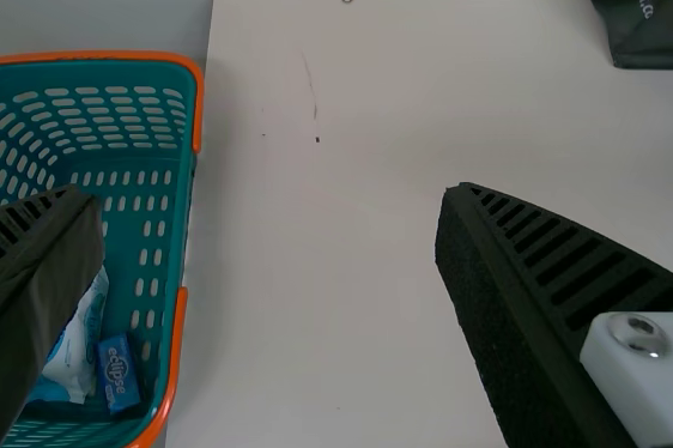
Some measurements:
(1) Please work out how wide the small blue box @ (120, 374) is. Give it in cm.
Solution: 3.8
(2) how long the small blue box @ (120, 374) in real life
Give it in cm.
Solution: 7.5
